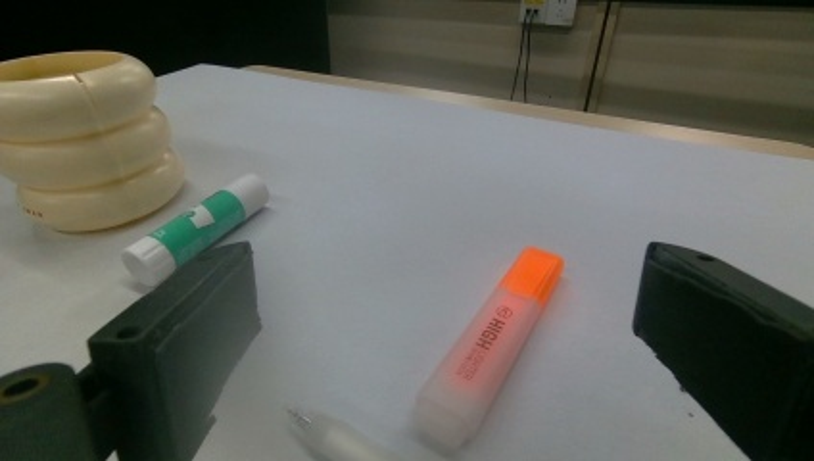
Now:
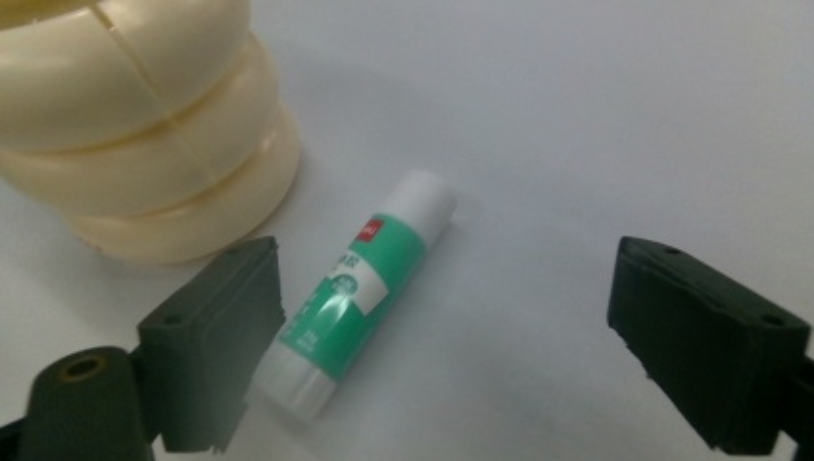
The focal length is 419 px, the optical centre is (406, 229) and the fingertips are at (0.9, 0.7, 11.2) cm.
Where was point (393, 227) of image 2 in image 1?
[225, 194]
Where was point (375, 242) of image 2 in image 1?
[211, 199]
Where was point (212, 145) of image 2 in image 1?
[124, 150]
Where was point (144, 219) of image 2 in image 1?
[74, 194]
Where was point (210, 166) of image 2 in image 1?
[122, 162]
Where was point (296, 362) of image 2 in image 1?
[150, 240]
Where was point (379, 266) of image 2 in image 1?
[211, 209]
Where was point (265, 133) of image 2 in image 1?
[160, 157]
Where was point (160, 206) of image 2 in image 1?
[86, 183]
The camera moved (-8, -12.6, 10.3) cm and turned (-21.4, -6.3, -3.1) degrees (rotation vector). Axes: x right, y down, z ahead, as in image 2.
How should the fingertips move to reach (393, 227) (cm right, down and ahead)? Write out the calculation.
Match in image 1: (225, 194)
Lens distortion: small
Corrected for the turn = (225, 194) rotated by (21.4, 6.3, 3.1) degrees = (268, 19)
Parallax in y = 19 - 227 = -208 px
Pixels from centre = 19 - 229 = -210 px
Depth = (focal length · move down - pixels from centre · move ahead) / parallax = (419 · (-12.6) - (-210) · 10.3) / (-208) = (-5279.4 - (-2163)) / (-208) = -3116.4 / (-208) = 15.0 cm
Right of the camera = (x - centre x) · depth / focal length = (393 - 406) · 15.0 / 419 = -0.5 cm
Down from the camera = (y - centre y) · depth / focal length = (227 - 229) · 15.0 / 419 = -0.1 cm
From the fingertips = (right, down, depth) - fingertips = (-0.5, -0.1, 15.0) - (0.9, 0.7, 11.2) = (-1.4, -0.8, 3.8) cm
Would the fingertips close on that exact spot? no
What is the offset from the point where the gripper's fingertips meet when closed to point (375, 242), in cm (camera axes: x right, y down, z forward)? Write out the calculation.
Match in image 1: (211, 199)
Lens distortion: small
Corrected for the turn = (211, 199) rotated by (21.4, 6.3, 3.1) degrees = (254, 24)
Parallax in y = 24 - 242 = -218 px
Pixels from centre = 24 - 229 = -205 px
Depth = (focal length · move down - pixels from centre · move ahead) / parallax = (419 · (-12.6) - (-205) · 10.3) / (-218) = (-5279.4 - (-2111.5)) / (-218) = -3167.9 / (-218) = 14.5 cm
Right of the camera = (x - centre x) · depth / focal length = (375 - 406) · 14.5 / 419 = -1.1 cm
Down from the camera = (y - centre y) · depth / focal length = (242 - 229) · 14.5 / 419 = 0.4 cm
From the fingertips = (right, down, depth) - fingertips = (-1.1, 0.4, 14.5) - (0.9, 0.7, 11.2) = (-2.0, -0.3, 3.3) cm
Would the fingertips close on that exact spot? no
